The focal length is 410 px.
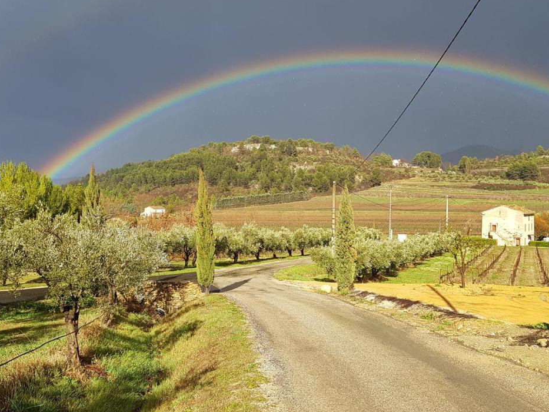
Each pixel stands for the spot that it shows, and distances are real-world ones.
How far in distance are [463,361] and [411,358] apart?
5.52 feet

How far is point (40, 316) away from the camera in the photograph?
2746 centimetres

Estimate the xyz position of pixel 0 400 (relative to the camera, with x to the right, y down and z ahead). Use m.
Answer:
(-8.19, 5.82, 11.97)

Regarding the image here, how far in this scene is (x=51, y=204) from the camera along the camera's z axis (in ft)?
222

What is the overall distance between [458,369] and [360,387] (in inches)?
151

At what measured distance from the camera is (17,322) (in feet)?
82.7

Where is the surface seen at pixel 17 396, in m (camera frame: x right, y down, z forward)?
(-7.94, 5.90, 12.37)

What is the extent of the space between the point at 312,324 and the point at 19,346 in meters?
14.3

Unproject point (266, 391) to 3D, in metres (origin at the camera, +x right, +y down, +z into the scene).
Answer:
(-0.26, 5.46, 12.18)

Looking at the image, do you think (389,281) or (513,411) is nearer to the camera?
(513,411)

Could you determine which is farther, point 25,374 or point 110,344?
point 110,344

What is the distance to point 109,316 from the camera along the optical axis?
82.7 ft

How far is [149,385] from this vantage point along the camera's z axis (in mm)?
17586

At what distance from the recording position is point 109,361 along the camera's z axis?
1852cm

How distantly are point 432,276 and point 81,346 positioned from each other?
52701 mm

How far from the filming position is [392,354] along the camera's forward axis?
620 inches

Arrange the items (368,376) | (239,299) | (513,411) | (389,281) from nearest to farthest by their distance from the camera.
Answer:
(513,411) < (368,376) < (239,299) < (389,281)

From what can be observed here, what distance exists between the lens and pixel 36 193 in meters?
63.4

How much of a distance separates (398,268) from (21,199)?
59.3 metres

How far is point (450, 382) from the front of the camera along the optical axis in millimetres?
12506

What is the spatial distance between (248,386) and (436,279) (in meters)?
49.6

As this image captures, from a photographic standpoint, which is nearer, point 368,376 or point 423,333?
point 368,376

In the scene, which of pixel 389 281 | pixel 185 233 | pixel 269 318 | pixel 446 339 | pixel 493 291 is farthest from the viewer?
pixel 185 233
